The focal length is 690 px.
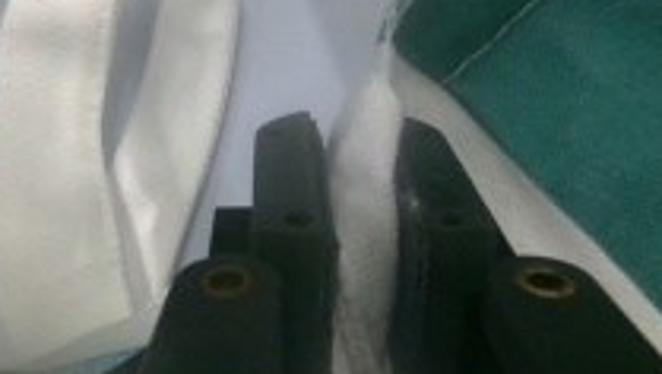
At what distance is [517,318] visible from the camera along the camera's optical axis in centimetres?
6.7

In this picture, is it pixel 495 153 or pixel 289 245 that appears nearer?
pixel 289 245

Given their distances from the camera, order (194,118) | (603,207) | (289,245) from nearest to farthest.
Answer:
(289,245) < (603,207) < (194,118)

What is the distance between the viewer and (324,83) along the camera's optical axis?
15.9 cm

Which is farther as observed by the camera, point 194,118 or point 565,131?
point 194,118

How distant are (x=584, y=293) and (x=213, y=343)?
0.119 ft

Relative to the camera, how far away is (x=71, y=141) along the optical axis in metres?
0.138

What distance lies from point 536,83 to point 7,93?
0.105 metres

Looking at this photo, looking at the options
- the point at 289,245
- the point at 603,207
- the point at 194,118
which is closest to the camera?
the point at 289,245

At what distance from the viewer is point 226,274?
0.072 m

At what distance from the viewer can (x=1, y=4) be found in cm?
18.2

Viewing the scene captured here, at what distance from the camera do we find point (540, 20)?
0.140m

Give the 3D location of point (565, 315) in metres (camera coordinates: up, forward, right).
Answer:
(-0.012, 0.067, 0.022)

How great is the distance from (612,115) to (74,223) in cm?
10.6

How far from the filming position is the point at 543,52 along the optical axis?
0.451ft

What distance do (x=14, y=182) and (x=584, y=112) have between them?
11.0cm

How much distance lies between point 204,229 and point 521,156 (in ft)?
0.223

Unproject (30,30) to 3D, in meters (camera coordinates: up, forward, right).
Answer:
(0.032, 0.135, -0.062)

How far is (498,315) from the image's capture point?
0.069 meters

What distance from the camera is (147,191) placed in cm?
15.8

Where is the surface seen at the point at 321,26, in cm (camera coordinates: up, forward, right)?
(3.8, 16.3, -0.2)

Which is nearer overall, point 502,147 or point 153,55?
point 502,147
